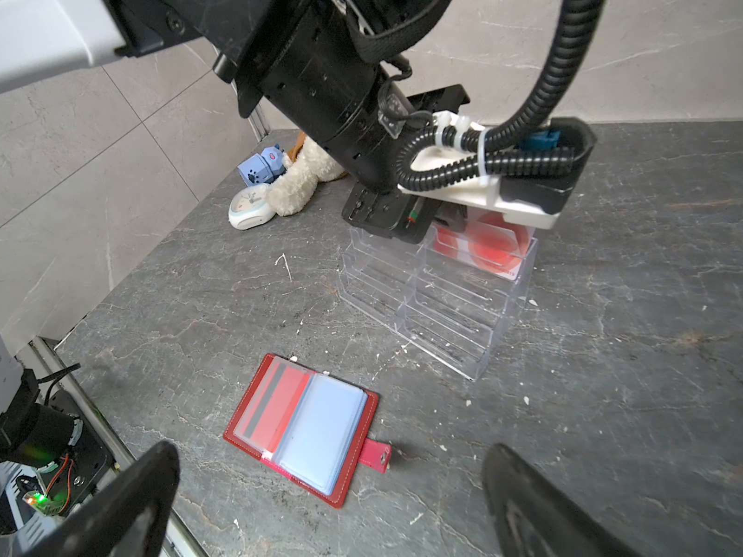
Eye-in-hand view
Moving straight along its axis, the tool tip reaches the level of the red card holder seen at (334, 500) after 0.11 meters.
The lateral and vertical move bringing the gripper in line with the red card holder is 0.00 meters right and 0.21 meters down.
